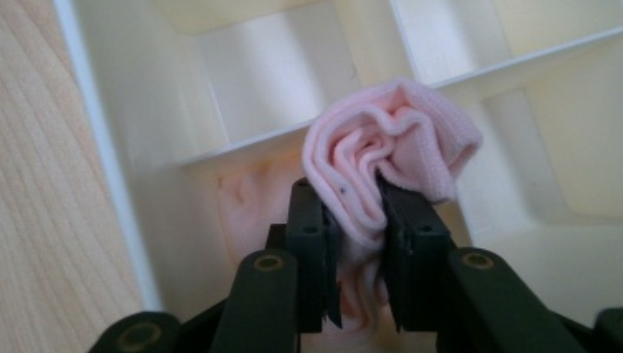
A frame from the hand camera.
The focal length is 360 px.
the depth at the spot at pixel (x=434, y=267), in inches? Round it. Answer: About 3 inches
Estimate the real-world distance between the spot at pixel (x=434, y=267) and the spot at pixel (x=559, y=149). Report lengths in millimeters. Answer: About 95 millimeters
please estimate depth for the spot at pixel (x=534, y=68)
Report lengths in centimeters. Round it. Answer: About 11 centimeters
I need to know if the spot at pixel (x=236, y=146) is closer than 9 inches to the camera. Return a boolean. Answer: True
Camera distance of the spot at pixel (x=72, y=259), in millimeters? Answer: About 132 millimeters
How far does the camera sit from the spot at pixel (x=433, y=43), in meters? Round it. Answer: About 0.14 meters
